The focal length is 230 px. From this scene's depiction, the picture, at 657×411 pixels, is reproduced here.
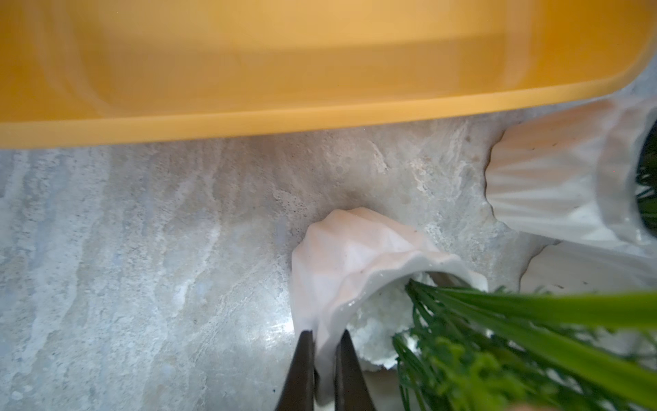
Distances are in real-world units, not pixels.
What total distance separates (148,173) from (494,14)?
27.1 cm

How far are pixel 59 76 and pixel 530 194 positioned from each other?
305 mm

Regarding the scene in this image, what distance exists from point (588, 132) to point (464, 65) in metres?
0.088

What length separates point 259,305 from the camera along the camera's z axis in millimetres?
169

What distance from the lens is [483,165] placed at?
0.193 m

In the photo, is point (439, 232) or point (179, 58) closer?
point (179, 58)

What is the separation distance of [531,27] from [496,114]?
0.065m

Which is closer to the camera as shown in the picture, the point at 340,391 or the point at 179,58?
the point at 340,391

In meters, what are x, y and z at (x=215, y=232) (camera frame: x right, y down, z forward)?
(-0.074, 0.015, 0.157)

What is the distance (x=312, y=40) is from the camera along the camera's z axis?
15.5cm

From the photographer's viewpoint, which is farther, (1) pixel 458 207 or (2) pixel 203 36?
(1) pixel 458 207

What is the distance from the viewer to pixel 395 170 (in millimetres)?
178

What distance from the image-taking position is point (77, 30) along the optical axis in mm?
132

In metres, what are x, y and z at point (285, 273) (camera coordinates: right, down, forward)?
(-0.028, 0.045, 0.170)

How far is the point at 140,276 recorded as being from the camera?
0.496 feet

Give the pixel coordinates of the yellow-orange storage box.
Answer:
[319,116]

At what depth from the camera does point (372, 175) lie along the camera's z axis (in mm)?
175

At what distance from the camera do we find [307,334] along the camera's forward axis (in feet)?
0.291
